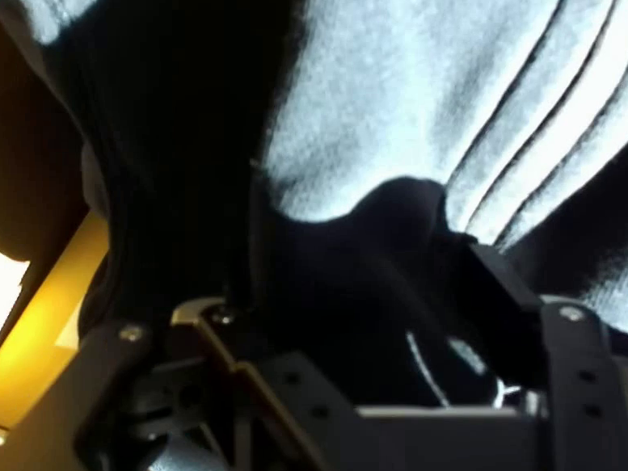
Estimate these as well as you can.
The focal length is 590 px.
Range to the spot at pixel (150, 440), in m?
Depth: 0.115 m.
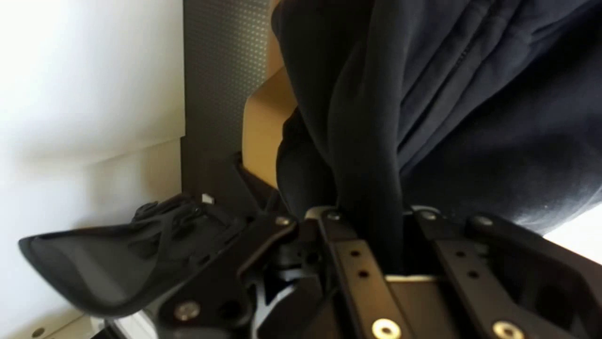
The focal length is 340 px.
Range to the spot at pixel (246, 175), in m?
Depth: 1.879 m.
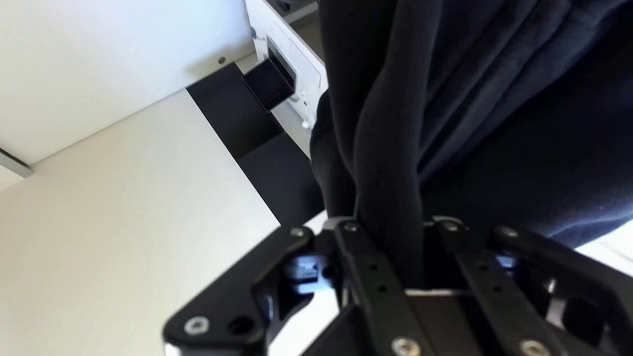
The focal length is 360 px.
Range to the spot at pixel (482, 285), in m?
Depth: 0.092 m.
